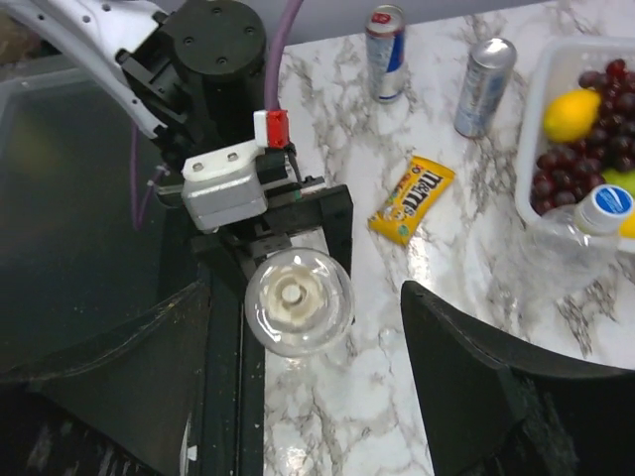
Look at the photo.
Reading across the image the way English is read, which one comes later, the blue-and-white cap at <605, 203> or the yellow sweet packet at <412, 198>?
Answer: the blue-and-white cap
From the camera's viewpoint, should the pale whitish cap at <290, 292> be moved right or left to close the sideways gap to the yellow sweet packet at <412, 198>?
Answer: right
Which wording, farther from or closer to, turns 'the pale whitish cap at <290, 292> is ___ the lens than the blue-and-white cap at <605, 203>' into a correct statement?
Answer: closer to
Would shifting the pale whitish cap at <290, 292> a little to the left in the picture bring it closer to the blue-and-white cap at <605, 203> there?
Answer: no
If the camera may only move in a straight line, which of the yellow sweet packet at <412, 198> or the pale whitish cap at <290, 292> is the shorter trip to bump?
Answer: the pale whitish cap
Suppose one were moved onto the camera's line of sight to the other, both keeping their distances. Which of the blue-and-white cap at <605, 203> or the yellow sweet packet at <412, 198> would do the blocking?
Answer: the blue-and-white cap
